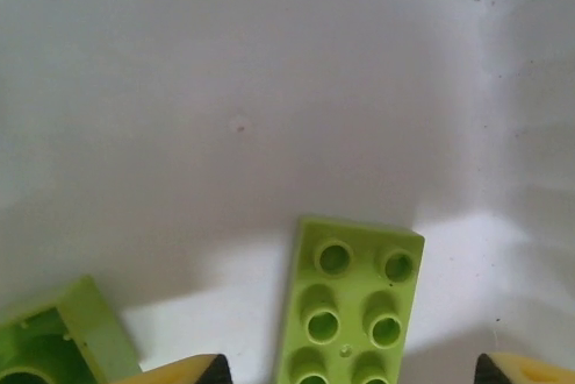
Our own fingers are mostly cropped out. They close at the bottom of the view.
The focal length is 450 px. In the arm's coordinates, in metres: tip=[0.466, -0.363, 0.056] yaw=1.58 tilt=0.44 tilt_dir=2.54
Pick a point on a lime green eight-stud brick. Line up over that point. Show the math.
Lime green eight-stud brick: at (346, 354)
Going straight down, the gripper lands at: (335, 345)
Gap right in the image: about 0.003 m
Gap up in the image: about -0.003 m
Image right, in the arm's axes = (cos(yaw), sin(yaw)) = (cos(1.58), sin(1.58)) = (-0.009, 1.000)
Image up, in the arm's axes = (-sin(yaw), cos(yaw)) = (-1.000, -0.009)
Move = gap right * image right + gap up * image up = 0.003 * (-0.009, 1.000) + (-0.003) * (-1.000, -0.009) = (0.003, 0.003) m
New position = tip + move = (0.466, -0.363) + (0.003, 0.003) = (0.469, -0.360) m
Distance to move = sqrt(0.003^2 + 0.003^2) = 0.004 m
Lined up already (within 0.02 m)? 0.004 < 0.02, so yes
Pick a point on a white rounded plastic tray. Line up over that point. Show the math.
White rounded plastic tray: at (318, 69)
Going straight down, the gripper lands at: (335, 345)
Gap right in the image: about -0.001 m
Gap up in the image: about 0.067 m
Image right, in the arm's axes = (cos(yaw), sin(yaw)) = (cos(1.58), sin(1.58)) = (-0.009, 1.000)
Image up, in the arm's axes = (-sin(yaw), cos(yaw)) = (-1.000, -0.009)
Move = gap right * image right + gap up * image up = -0.001 * (-0.009, 1.000) + 0.067 * (-1.000, -0.009) = (-0.067, -0.002) m
New position = tip + move = (0.466, -0.363) + (-0.067, -0.002) = (0.399, -0.365) m
Distance to move = sqrt((-0.067)^2 + (-0.002)^2) = 0.067 m
Lined up already (within 0.02 m)? 0.067 >= 0.02, so no
